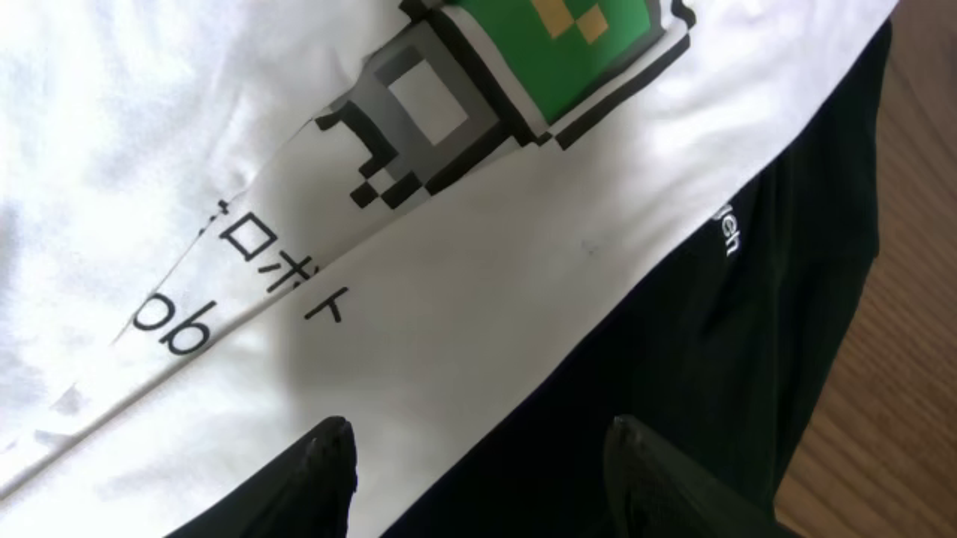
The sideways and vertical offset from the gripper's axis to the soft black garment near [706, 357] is 84 millimetres to the right and 36 millimetres down.
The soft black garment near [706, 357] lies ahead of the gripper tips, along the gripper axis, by 76 millimetres.
